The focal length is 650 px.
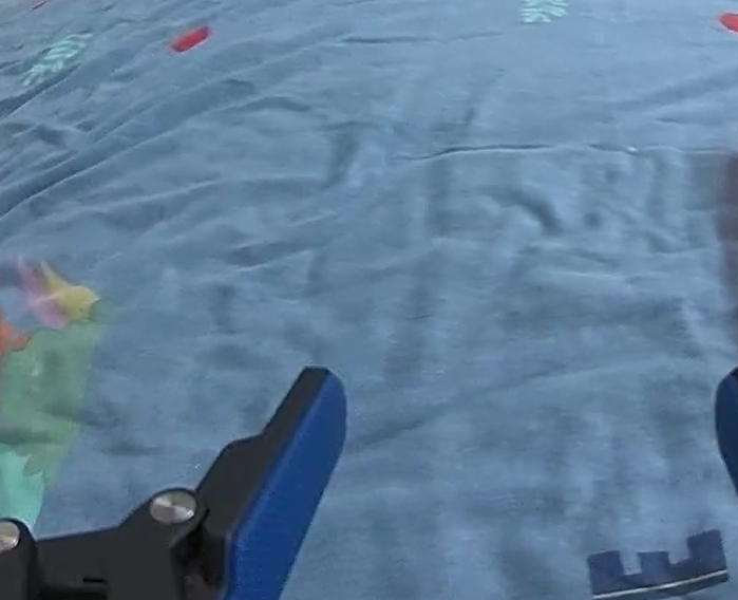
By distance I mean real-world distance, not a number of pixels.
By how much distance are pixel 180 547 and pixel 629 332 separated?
10.82 inches

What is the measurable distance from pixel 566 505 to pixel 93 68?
1.897ft

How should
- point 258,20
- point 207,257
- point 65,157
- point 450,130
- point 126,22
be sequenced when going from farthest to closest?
point 126,22 > point 258,20 > point 65,157 > point 450,130 > point 207,257

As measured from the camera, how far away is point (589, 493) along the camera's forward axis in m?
0.26

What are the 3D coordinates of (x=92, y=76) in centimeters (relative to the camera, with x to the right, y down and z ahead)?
(-28.2, -20.1, 57.2)

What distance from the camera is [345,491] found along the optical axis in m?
0.29

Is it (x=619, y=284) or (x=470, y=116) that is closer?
(x=619, y=284)

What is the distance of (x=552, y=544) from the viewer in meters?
0.25

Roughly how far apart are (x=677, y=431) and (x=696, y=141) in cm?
23.0

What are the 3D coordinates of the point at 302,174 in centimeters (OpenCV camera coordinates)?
(-4.6, -8.1, 42.8)

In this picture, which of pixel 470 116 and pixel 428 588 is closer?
pixel 428 588

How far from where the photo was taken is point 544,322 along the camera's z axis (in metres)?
0.32

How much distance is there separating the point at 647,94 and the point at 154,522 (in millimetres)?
467

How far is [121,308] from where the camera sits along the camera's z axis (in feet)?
1.23

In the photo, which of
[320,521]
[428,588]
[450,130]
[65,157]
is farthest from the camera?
[65,157]

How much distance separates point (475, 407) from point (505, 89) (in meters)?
0.27

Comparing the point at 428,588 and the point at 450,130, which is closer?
the point at 428,588

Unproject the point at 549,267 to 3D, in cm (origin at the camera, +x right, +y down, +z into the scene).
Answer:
(9.7, -1.7, 34.2)

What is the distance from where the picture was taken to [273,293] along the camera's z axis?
37.0 cm

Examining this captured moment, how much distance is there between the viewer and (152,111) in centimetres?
50.3

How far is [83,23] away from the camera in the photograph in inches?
27.01

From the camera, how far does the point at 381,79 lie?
0.49m

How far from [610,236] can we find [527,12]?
311 millimetres
